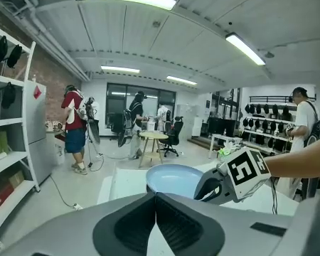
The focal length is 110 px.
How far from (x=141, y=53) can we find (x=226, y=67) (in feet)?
8.478

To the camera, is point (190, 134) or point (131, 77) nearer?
point (131, 77)

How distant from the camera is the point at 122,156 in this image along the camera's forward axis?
2605mm

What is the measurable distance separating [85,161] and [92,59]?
128.16 inches

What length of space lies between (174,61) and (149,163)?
310.7 cm

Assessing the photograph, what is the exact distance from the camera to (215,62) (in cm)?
279.1

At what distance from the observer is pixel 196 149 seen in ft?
13.155

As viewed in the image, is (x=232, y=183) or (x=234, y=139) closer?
(x=232, y=183)

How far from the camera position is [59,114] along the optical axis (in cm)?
242.3

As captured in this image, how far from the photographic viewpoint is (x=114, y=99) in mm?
4729

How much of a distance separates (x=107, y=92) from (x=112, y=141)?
2.332 meters

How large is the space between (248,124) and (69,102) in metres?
4.330

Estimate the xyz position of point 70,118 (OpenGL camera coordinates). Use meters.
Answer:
(-1.417, 0.187, -1.419)

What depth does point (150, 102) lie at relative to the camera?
515.5 cm

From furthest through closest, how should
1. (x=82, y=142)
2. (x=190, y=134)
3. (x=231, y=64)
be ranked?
1. (x=190, y=134)
2. (x=231, y=64)
3. (x=82, y=142)

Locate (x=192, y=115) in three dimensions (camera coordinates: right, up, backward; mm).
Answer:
(1664, 654, -5479)

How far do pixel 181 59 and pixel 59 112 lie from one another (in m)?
3.916

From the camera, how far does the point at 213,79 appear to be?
3934 mm

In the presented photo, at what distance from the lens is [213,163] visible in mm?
695

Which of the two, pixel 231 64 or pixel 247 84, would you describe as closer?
pixel 231 64

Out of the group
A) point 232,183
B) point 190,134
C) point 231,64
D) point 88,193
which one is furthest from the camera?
point 190,134

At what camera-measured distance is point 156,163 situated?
8.030 ft

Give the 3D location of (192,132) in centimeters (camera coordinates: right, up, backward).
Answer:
(174.5, -22.8, -558.1)
